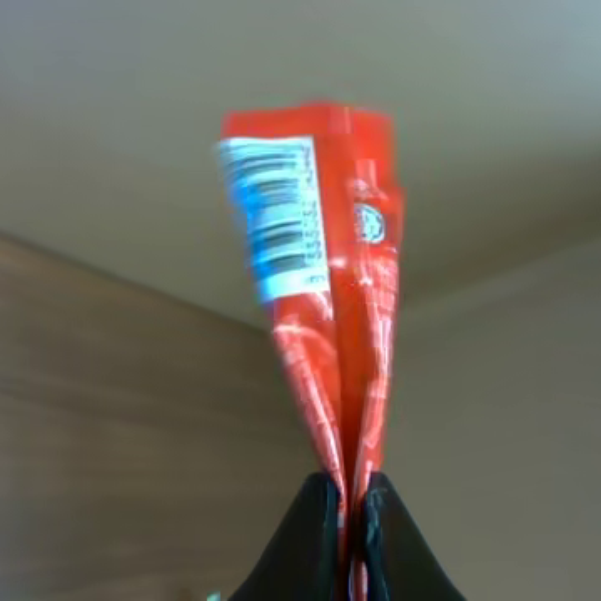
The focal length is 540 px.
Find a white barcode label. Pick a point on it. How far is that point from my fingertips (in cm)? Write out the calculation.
Where the fingertips would meet: at (347, 497), depth ≈ 9.5 cm
White barcode label: at (274, 219), depth ≈ 9.5 cm
Forward = object depth - fingertip depth = 9.5 - 9.5 = 0.0 cm
Right of the fingertips ≈ -1.3 cm
Down from the fingertips ≈ -4.9 cm
Total distance = sqrt(forward^2 + right^2 + down^2) = sqrt(0.0^2 + (-1.3)^2 + (-4.9)^2) = 5.1 cm
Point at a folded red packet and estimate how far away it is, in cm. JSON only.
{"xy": [323, 284], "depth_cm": 9.3}
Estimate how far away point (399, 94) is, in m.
0.345
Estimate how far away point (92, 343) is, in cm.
44.5
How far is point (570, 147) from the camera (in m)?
0.448
